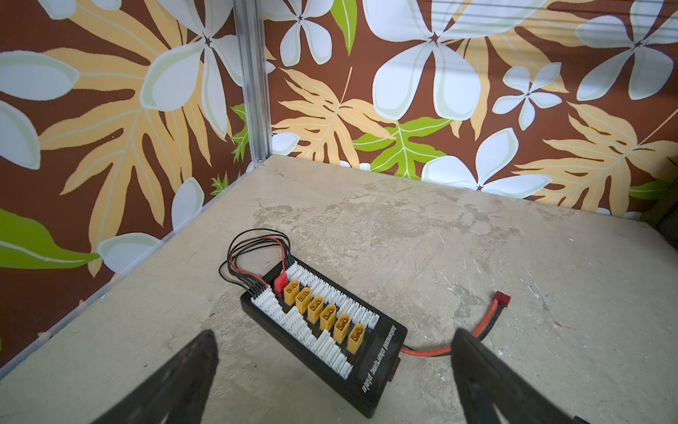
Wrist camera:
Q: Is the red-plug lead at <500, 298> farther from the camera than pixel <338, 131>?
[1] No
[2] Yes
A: 1
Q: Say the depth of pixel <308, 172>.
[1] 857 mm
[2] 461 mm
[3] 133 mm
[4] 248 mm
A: 2
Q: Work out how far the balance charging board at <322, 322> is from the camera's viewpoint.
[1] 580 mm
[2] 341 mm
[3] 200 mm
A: 3
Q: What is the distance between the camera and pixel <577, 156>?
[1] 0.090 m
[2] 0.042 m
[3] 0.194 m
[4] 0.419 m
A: 4
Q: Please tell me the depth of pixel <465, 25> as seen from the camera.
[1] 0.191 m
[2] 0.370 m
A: 2
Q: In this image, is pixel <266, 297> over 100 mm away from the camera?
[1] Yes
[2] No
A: 1
